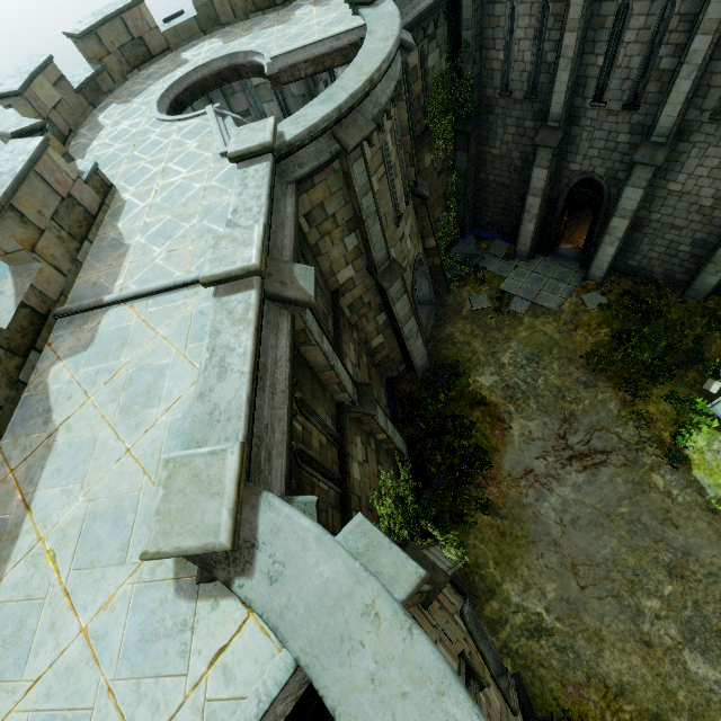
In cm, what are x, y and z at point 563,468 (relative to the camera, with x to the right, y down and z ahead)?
(690, 365, 1223)

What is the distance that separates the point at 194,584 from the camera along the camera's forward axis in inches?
133

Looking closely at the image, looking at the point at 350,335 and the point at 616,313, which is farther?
the point at 616,313

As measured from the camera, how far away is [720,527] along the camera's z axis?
407 inches

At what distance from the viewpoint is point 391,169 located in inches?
395

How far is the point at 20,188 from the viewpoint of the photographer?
231 inches

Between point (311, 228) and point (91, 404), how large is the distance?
6153mm

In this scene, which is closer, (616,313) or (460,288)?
(616,313)

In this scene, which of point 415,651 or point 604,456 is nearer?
point 415,651

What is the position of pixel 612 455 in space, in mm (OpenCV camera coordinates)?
(8414, 3181, 12047)

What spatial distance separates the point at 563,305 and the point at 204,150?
46.9 ft

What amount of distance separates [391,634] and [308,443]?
3.98 metres

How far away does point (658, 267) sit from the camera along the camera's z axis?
14016mm

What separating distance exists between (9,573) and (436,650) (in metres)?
4.54

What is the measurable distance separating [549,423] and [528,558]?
15.1 feet

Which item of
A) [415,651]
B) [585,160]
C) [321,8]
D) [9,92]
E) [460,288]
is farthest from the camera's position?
[460,288]

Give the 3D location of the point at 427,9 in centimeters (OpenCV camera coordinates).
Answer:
(204, -1067, 1096)

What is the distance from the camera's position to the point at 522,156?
47.4 ft

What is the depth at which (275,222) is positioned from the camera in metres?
6.71

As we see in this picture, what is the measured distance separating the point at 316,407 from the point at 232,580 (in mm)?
4245

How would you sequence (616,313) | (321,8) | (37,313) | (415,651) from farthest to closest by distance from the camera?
(616,313) → (321,8) → (37,313) → (415,651)

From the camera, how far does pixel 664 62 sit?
9984 millimetres

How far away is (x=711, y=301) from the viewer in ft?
42.5
